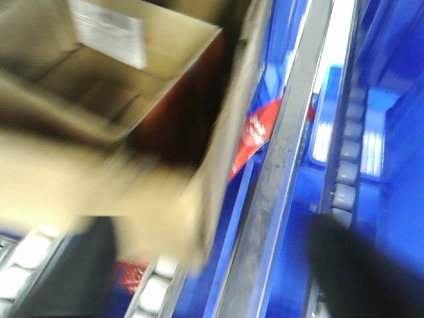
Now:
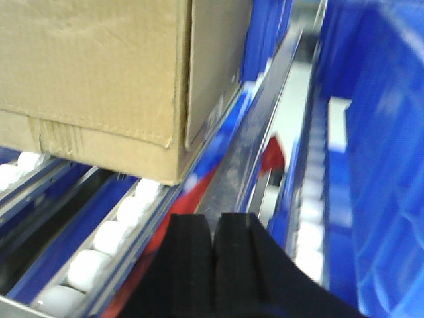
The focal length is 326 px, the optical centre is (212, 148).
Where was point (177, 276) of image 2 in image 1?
on the gripper
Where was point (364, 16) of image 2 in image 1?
out of view
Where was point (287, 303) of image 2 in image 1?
on the gripper
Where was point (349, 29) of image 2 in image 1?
[417, 29]
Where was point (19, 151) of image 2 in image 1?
hidden
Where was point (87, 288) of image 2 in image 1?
out of view
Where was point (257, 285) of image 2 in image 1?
on the gripper
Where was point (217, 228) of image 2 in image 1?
on the gripper
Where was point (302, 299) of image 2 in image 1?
on the gripper
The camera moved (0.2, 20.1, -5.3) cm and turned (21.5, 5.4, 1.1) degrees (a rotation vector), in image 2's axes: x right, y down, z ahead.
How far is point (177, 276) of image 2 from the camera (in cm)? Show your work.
In image 1: it moves with the camera, so can't triangulate
Estimated depth ~ 8.0 cm
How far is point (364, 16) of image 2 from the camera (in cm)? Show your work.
In image 1: out of view, so can't triangulate
Estimated depth ~ 49.9 cm
